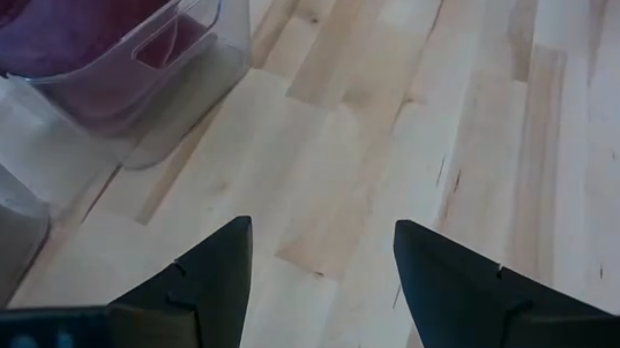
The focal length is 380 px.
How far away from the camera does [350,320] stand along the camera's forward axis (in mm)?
218

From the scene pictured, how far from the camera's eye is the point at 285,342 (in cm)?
21.2

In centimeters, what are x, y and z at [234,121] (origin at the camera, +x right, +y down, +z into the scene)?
(-5.9, -4.1, 28.8)

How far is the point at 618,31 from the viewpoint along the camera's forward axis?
335 millimetres

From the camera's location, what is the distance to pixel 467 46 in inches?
12.87

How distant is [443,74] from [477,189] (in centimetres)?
10.6

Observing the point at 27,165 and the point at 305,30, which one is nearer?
the point at 27,165

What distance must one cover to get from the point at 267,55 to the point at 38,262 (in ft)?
0.752

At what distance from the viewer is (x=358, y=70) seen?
0.313 m

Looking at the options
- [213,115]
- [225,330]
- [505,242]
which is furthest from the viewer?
[213,115]

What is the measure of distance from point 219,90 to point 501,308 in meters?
0.277

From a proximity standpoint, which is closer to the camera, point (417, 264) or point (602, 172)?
point (417, 264)

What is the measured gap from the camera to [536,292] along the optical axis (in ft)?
0.223

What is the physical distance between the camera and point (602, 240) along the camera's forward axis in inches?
9.56

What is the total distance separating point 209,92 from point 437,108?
0.596ft

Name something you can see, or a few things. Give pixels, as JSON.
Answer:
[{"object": "maroon hat", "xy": [49, 16]}]

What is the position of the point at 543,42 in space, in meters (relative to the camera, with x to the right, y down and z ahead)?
(0.203, -0.115, 0.330)

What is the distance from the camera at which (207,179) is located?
0.863 feet
